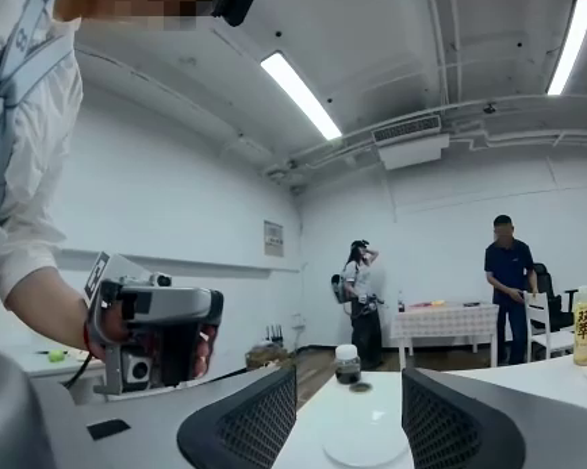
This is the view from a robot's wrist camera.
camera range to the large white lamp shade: Not in frame.
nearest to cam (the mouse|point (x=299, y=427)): Not visible.
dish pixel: (x=364, y=441)
